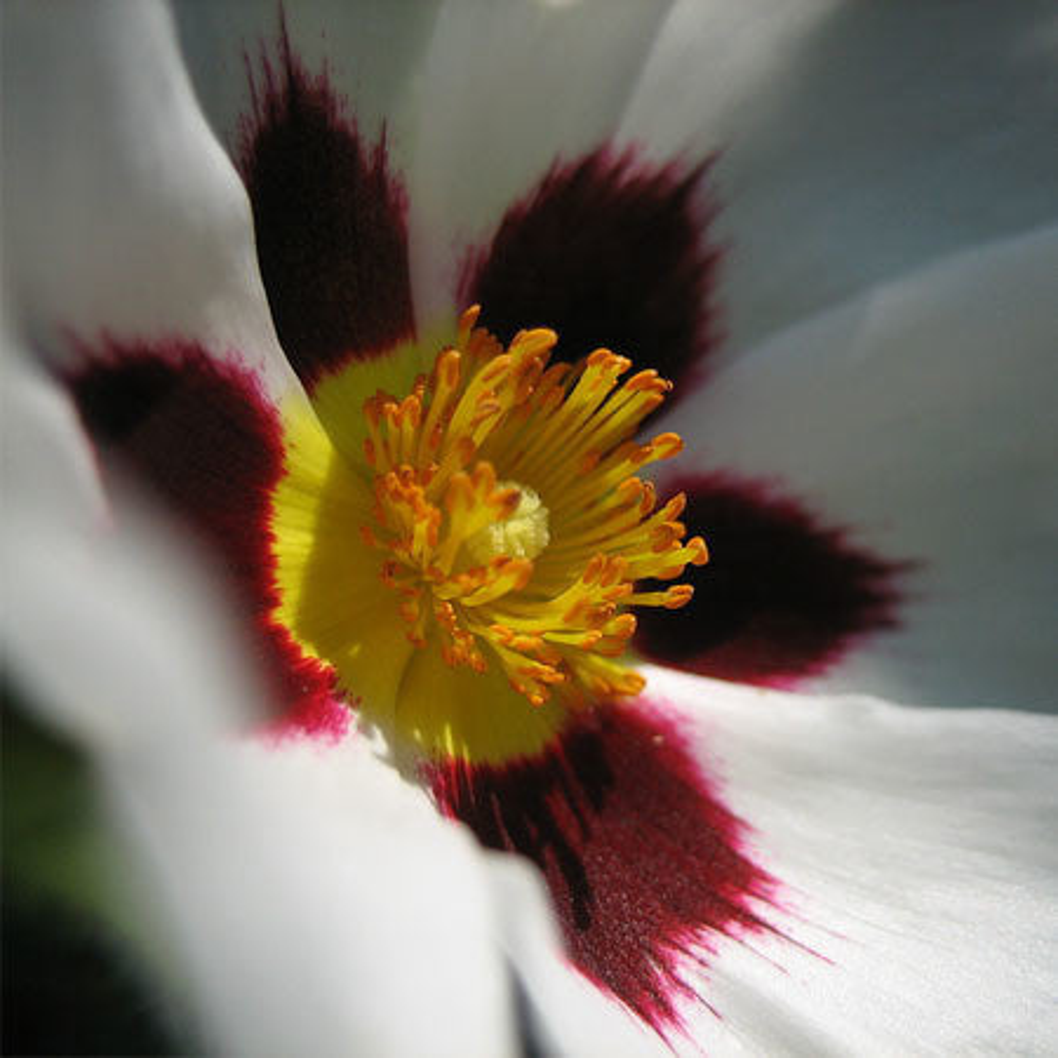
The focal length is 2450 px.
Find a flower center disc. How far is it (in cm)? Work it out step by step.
Position in the image: (480, 539)
Opposite edges: (372, 718), (598, 351)
Size in the image = sqrt((598 - 372)^2 + (718 - 351)^2) = 431 px
Actual size: about 2.0 cm
Depth = focal length * actual size / size in the image = 2450 * 2.0 / 431 = 11.4 cm
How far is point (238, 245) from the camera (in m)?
0.101
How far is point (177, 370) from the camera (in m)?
0.102
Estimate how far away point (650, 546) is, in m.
0.119
